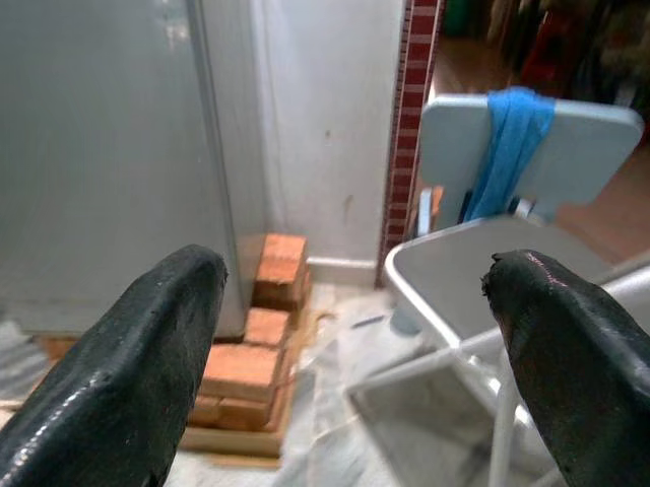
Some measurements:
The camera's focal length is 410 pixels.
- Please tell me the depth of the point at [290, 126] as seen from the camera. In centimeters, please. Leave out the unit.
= 100.3
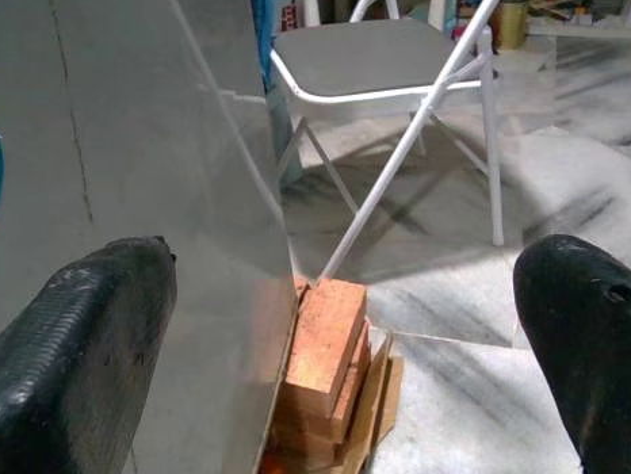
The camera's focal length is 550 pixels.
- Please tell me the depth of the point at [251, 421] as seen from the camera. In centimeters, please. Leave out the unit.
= 62.4
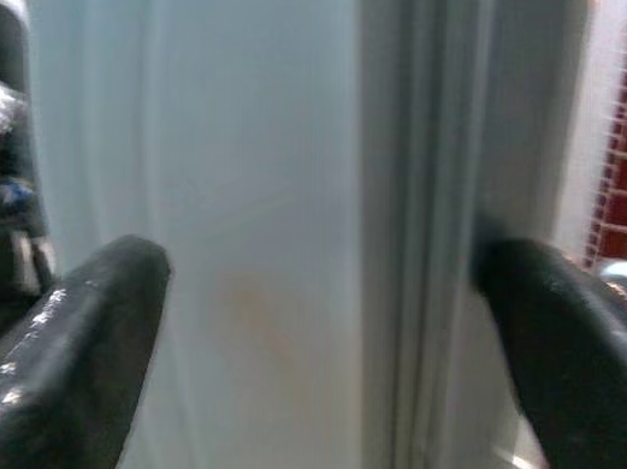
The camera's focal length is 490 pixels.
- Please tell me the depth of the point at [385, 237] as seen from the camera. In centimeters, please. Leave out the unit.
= 9.9
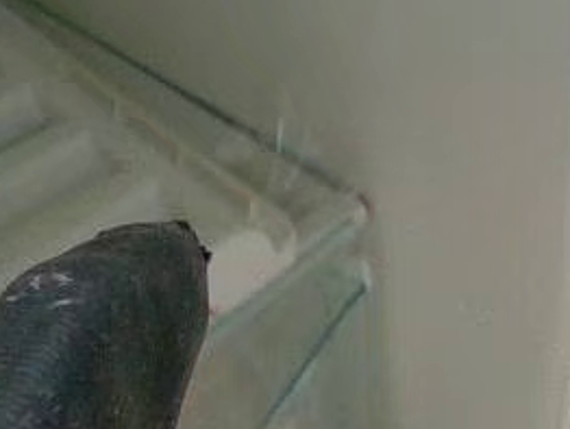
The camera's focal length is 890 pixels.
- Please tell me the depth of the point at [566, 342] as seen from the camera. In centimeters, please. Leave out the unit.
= 25.1
